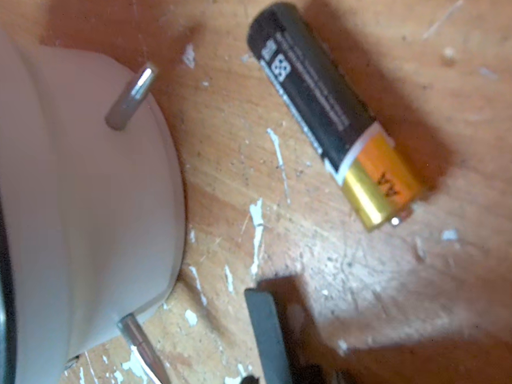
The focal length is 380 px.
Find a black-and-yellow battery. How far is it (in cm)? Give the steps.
Position in the image: (353, 145)
Edge pixels: (305, 133), (358, 98)
Size in the image = sqrt((358 - 305)^2 + (133 - 98)^2) = 64 px
True size ≈ 1.2 cm
Distance = focal length * true size / size in the image = 380 * 1.2 / 64 = 7.1 cm
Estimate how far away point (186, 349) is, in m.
0.14
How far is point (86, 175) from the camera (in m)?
0.10
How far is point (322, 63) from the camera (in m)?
0.08
